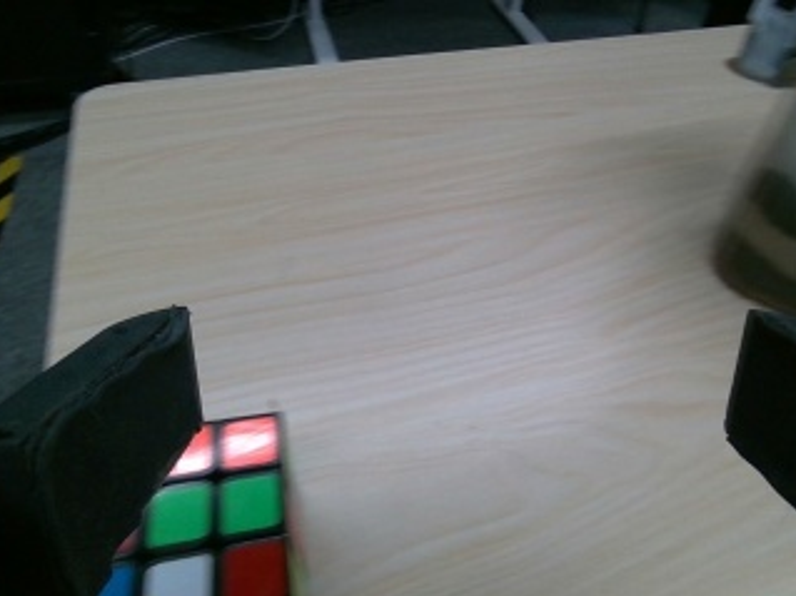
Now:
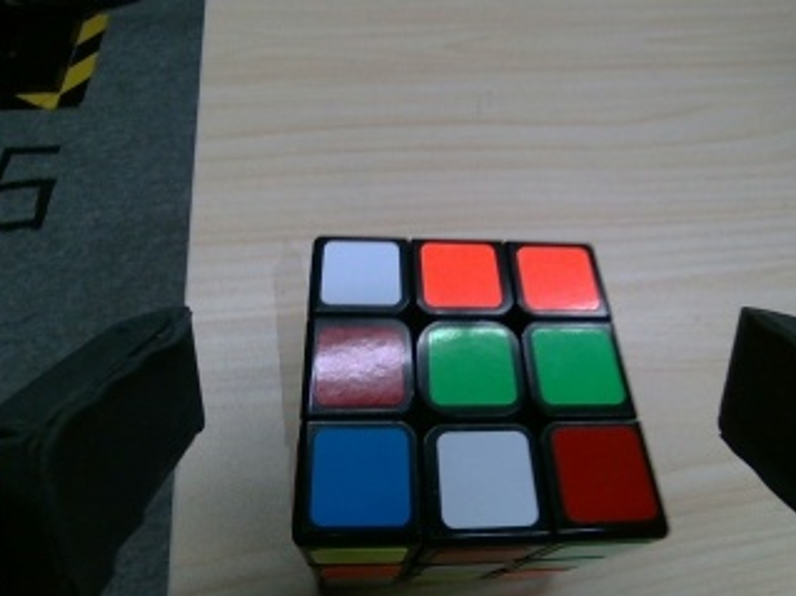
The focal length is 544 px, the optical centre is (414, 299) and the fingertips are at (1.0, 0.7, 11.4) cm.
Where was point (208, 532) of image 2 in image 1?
out of view
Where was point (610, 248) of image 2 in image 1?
[373, 376]
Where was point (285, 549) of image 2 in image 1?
out of view
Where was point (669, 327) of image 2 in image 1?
[414, 435]
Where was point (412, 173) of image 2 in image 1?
[224, 337]
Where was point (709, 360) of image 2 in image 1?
[446, 455]
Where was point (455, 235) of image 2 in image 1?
[254, 385]
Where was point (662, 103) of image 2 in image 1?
[429, 245]
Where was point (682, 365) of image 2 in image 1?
[422, 463]
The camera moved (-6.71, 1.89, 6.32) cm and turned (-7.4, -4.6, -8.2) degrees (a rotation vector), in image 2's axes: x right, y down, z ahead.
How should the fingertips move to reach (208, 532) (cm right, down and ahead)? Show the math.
In image 1: out of view, so can't triangulate
Depth by eye: about 12.6 cm
Right of the camera = (x - centre x) * depth / focal length = (208 - 414) * 12.6 / 544 = -4.8 cm
Down from the camera = (y - centre y) * depth / focal length = (532 - 299) * 12.6 / 544 = 5.4 cm
From the fingertips = (right, down, depth) - fingertips = (-4.8, 5.4, 12.6) - (1.0, 0.7, 11.4) = (-5.8, 4.7, 1.2) cm
Would closing now pinch that exact spot? no
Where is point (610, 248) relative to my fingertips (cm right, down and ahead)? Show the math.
In image 1: (373, 376)
Lens distortion: small
Without the rotation = (373, 376) rotated by (7.4, 4.6, 8.2) degrees = (411, 302)
Parallax in x = 411 - 610 = -199 px
Pixels from centre = 411 - 414 = -3 px
Depth = (focal length * move right - pixels from centre * move ahead) / parallax = (544 * (-6.71) - (-3) * 6.32) / (-199) = (-3650.24 - (-18.96)) / (-199) = -3631.28 / (-199) = 18.2 cm
Right of the camera = (x - centre x) * depth / focal length = (610 - 414) * 18.2 / 544 = 6.6 cm
Down from the camera = (y - centre y) * depth / focal length = (248 - 299) * 18.2 / 544 = -1.7 cm
From the fingertips = (right, down, depth) - fingertips = (6.6, -1.7, 18.2) - (1.0, 0.7, 11.4) = (5.6, -2.4, 6.8) cm
Would closing now pinch that exact spot? no
